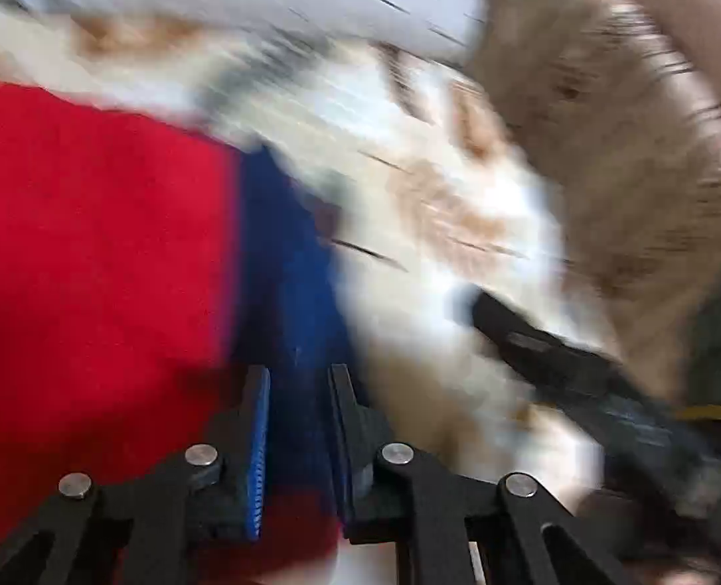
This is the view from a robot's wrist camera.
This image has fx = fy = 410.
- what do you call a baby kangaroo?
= a joey
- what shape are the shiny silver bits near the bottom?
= they're round, like little discs.
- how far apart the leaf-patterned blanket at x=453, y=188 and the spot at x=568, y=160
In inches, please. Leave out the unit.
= 9.3
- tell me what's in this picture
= a blurry close-up of a black gripper over red and navy fabric, with a white patterned cloth behind it and something brown at the upper right.
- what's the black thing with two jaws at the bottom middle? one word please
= gripper
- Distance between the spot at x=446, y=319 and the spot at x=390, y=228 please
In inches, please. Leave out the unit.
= 3.3
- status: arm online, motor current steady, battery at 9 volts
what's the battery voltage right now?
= 9 volts
